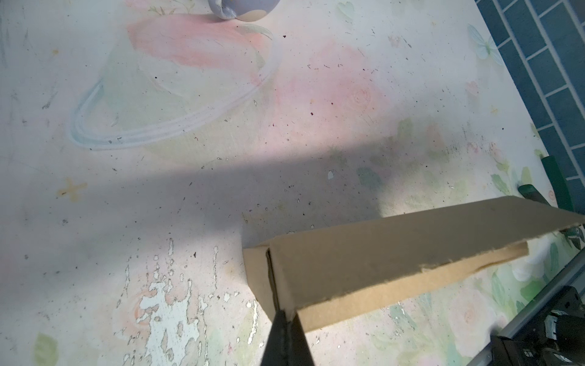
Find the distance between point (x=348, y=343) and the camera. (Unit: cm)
Looks like 25.3 cm.

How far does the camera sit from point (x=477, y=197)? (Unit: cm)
Roughly 36.8 cm.

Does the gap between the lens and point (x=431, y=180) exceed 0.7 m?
no

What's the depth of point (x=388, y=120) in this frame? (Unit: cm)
Point (x=388, y=120) sits about 34.1 cm away.

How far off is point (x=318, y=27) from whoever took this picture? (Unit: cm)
Roughly 33.5 cm from the viewpoint.

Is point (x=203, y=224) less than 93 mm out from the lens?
no

